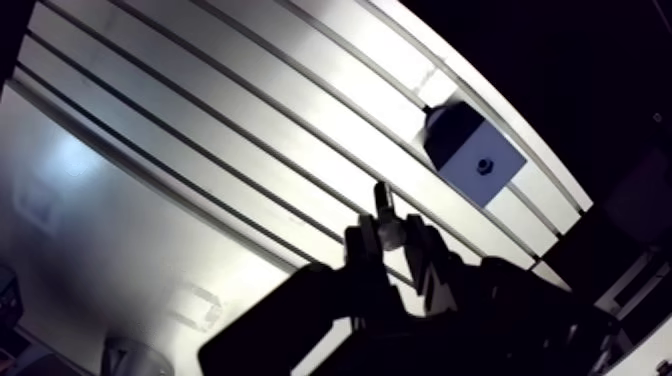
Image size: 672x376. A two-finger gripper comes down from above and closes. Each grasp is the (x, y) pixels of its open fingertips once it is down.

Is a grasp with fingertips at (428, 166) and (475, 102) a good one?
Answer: Yes

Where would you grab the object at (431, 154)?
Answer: [[431, 168], [496, 121]]

